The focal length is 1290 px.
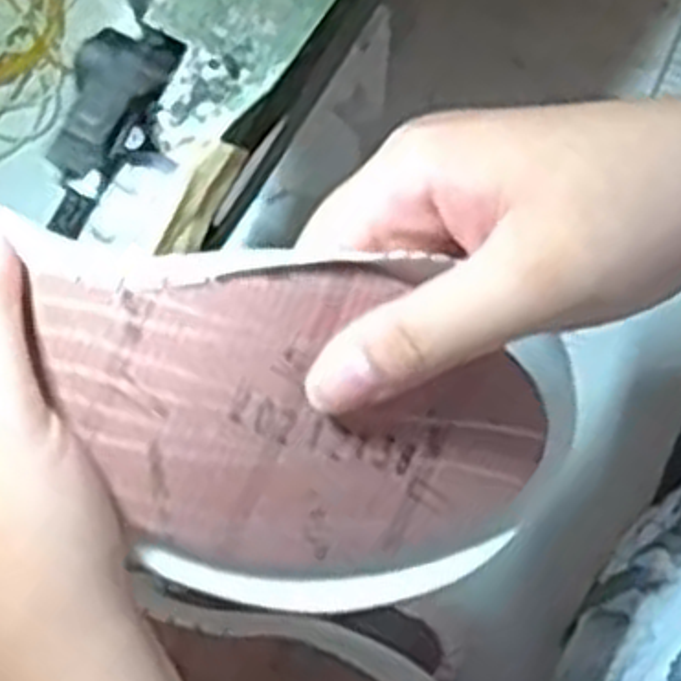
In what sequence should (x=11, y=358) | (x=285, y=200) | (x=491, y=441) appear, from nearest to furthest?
(x=11, y=358), (x=491, y=441), (x=285, y=200)

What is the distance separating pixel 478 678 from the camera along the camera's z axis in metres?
0.51

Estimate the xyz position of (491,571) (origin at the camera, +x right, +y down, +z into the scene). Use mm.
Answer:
(58, 89, 510)

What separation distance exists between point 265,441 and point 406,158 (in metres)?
0.08

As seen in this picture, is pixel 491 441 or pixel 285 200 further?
pixel 285 200

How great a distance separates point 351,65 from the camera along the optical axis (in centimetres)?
53.5

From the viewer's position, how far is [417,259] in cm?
33.2

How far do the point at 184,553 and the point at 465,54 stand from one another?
287mm

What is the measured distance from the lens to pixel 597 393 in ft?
1.69

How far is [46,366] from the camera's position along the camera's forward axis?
324 mm

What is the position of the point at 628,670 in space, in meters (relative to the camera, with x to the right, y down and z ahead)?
(0.091, 0.103, 0.415)

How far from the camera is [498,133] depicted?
0.32 meters

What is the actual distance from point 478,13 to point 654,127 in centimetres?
24.0

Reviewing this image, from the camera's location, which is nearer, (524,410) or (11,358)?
(11,358)

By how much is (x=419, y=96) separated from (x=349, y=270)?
229mm

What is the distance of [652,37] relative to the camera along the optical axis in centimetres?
53.9

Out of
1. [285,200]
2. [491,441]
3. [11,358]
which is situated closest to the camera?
[11,358]

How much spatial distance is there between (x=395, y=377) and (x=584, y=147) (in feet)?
0.24

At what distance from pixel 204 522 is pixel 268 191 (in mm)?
230

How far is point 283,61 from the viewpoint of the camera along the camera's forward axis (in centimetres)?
35.5

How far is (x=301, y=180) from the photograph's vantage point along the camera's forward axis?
53.4 cm

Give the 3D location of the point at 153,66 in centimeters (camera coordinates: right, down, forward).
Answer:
(-5.3, -7.7, 35.9)
